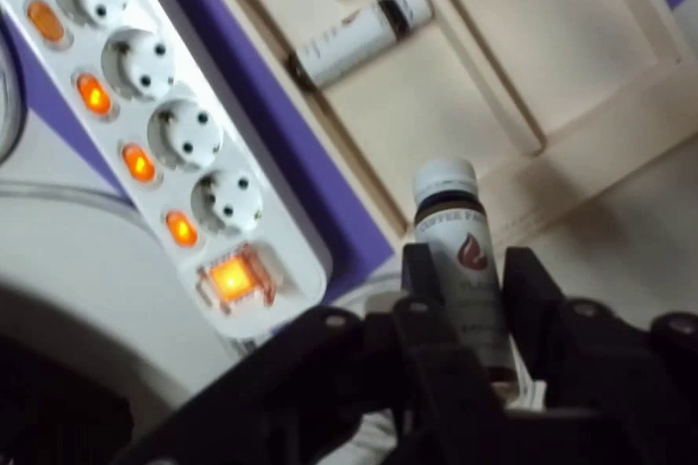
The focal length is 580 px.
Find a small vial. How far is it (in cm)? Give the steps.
Pixel: (380, 25)
Endpoints: (348, 17), (372, 57)
Size in the image = √((372 - 348)² + (57 - 17)²) = 47 px
Physical size ≈ 2.5 cm
Distance from the camera = focal length × physical size / size in the image = 580 × 2.5 / 47 = 30.9 cm
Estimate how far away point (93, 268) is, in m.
0.368
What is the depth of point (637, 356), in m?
0.103
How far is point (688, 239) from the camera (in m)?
0.345
